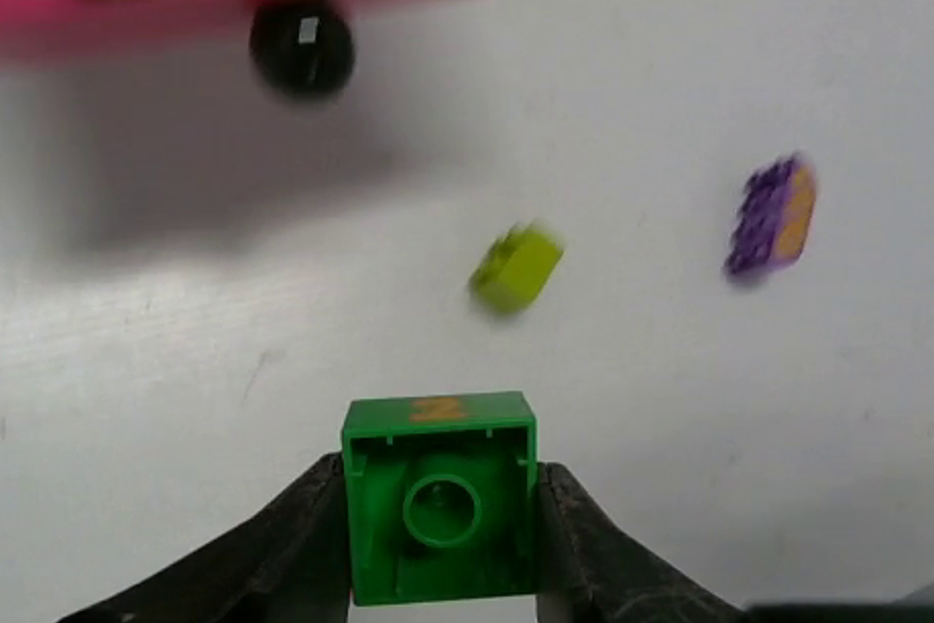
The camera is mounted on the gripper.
Which of the two, the purple lego at (778, 206) or the green lego at (515, 269), is wider in reality? The purple lego.
In terms of the image's left and right, which way does the purple lego at (778, 206) go to reach the green lego at (515, 269)? Left.
